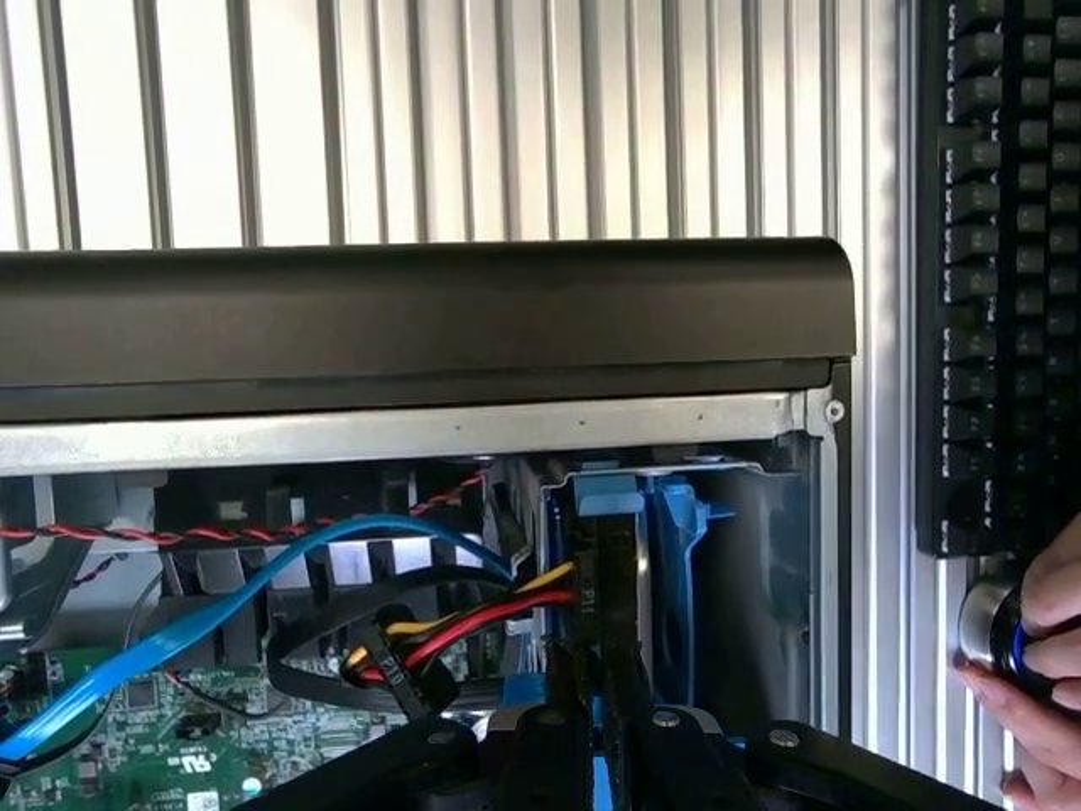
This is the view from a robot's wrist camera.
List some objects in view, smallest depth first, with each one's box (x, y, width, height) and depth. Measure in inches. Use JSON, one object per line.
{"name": "green circuit board", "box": [0, 650, 404, 161], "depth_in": 11.5}
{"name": "black keyboard", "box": [915, 0, 166, 556], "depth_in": 12.4}

